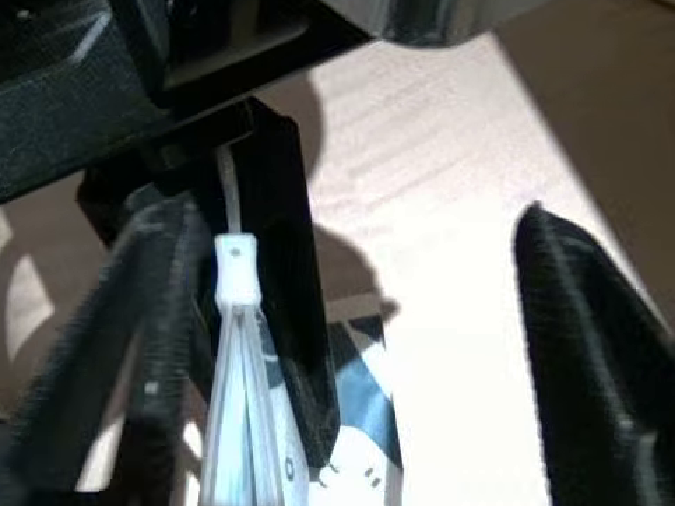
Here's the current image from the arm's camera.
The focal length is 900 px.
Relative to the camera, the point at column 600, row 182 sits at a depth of 13.2 in.
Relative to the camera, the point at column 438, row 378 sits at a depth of 11.7 in.
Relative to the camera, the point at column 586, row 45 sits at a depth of 14.1 in.
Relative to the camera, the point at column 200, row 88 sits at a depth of 5.5 in.
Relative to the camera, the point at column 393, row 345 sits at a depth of 11.8 in.
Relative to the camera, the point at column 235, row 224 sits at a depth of 6.6 in.
